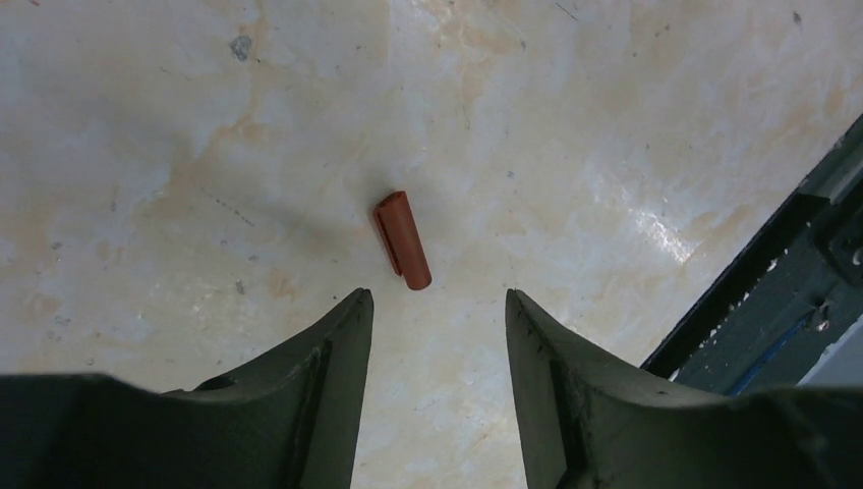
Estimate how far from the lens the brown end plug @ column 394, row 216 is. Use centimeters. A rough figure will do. 17
